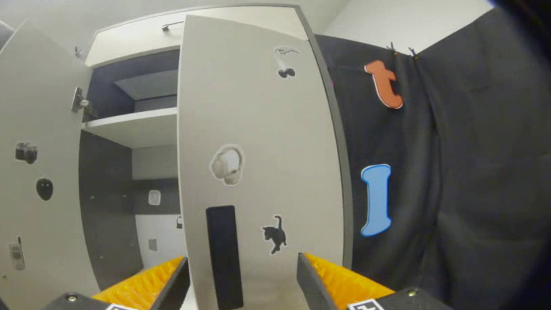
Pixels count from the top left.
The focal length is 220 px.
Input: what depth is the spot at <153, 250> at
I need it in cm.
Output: 50.2 centimetres
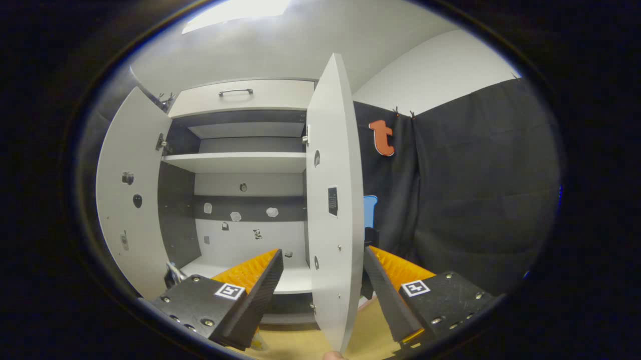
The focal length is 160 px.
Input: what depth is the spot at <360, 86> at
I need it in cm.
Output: 151.2 centimetres
